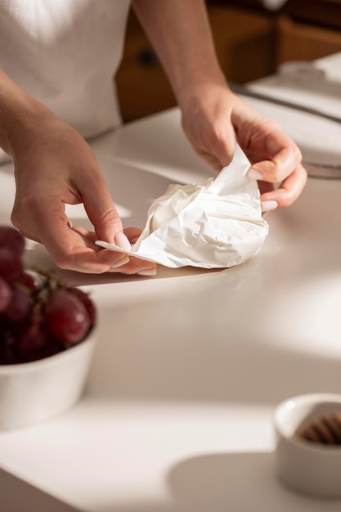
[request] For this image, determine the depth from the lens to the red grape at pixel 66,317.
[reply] Around 65.1cm
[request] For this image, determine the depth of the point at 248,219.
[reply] Around 84.3cm
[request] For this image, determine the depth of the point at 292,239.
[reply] Around 89.0cm
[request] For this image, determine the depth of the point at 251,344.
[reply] Around 75.1cm
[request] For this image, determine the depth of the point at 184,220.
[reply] Around 81.7cm
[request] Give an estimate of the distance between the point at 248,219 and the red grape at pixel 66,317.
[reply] Around 22.9cm
